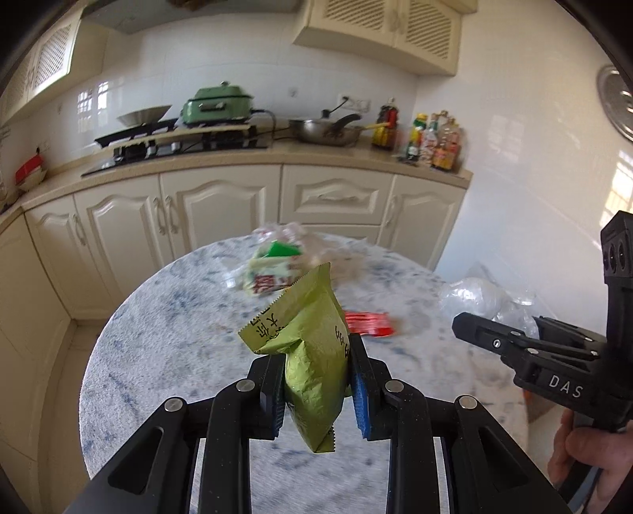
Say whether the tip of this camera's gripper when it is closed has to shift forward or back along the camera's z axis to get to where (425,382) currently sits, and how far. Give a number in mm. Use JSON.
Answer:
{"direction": "forward", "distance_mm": 110}

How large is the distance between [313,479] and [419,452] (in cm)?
16.7

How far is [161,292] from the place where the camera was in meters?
0.300

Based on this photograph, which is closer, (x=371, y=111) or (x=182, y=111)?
(x=182, y=111)

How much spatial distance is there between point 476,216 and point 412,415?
1.108 m

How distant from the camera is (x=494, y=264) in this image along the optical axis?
0.822m

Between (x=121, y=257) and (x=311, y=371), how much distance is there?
1.001 meters

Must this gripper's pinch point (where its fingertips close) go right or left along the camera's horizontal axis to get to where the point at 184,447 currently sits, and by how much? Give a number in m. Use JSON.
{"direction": "left", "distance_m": 0.038}

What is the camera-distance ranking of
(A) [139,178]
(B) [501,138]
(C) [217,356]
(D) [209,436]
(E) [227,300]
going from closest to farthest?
(D) [209,436]
(C) [217,356]
(E) [227,300]
(A) [139,178]
(B) [501,138]

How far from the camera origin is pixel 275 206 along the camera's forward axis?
2.603ft

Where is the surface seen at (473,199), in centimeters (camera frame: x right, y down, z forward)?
(68.9, -34.0, 89.2)

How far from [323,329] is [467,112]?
4.093 ft

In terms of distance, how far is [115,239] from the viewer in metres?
0.684

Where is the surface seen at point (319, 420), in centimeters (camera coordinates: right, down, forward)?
(0.1, 5.5, 8.3)

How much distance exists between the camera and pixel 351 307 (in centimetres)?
32.4

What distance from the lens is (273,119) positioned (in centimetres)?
103.3

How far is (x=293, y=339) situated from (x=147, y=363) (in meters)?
0.227

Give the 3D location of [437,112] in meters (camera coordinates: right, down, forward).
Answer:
(0.632, -0.863, 0.968)

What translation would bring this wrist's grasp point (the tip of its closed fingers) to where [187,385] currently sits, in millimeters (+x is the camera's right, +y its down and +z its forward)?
(-130, 74, 76)

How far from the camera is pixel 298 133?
874 mm

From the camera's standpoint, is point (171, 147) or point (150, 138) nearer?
point (150, 138)

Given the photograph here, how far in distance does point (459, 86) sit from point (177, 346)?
1.406m

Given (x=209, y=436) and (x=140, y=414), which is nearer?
(x=209, y=436)

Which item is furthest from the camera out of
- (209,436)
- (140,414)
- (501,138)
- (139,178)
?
(501,138)

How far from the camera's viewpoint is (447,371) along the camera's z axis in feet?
0.825

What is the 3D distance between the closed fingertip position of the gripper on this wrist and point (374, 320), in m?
0.177

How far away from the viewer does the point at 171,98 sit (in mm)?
823
